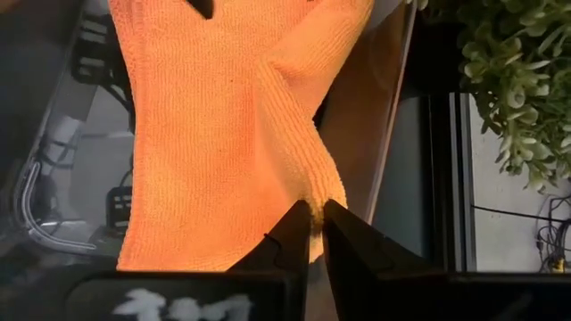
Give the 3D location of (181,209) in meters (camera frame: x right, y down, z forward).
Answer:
(-0.063, 0.028, 0.174)

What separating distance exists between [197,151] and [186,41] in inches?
2.70

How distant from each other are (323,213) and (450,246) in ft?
0.719

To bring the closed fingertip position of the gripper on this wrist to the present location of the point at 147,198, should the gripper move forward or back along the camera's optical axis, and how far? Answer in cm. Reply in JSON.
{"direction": "forward", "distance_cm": 5.8}

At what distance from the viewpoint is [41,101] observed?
0.163 meters

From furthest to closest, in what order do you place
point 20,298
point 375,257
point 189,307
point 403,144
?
point 403,144 > point 20,298 > point 375,257 > point 189,307

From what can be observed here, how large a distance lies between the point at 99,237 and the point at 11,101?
89 mm

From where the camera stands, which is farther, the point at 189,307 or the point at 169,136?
the point at 169,136

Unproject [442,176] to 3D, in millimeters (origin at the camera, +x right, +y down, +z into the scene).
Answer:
(142, 13, 263)

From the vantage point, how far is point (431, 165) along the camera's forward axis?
0.879 ft

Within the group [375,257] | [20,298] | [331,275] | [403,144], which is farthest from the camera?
[403,144]

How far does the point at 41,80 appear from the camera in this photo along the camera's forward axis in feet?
0.535

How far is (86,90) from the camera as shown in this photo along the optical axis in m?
0.171

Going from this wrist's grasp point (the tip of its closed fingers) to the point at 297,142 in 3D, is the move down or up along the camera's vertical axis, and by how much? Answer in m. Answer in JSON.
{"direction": "up", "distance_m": 0.027}

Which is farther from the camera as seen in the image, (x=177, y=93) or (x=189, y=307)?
(x=177, y=93)

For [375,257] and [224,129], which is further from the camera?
[224,129]

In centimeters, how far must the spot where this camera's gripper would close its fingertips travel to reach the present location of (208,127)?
10.2

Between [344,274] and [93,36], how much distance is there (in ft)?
0.643

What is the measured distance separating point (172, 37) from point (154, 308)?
0.583 ft

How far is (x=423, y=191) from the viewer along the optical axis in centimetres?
26.4

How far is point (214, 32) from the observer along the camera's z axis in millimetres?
184

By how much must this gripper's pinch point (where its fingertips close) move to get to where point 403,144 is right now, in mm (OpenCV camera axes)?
(94, -34, 149)

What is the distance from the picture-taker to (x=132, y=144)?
0.179m

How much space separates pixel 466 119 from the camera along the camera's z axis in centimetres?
26.5

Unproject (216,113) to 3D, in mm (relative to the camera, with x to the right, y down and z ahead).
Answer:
(-45, -31, 183)

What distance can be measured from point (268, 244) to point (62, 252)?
0.524 ft

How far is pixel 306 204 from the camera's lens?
9.9cm
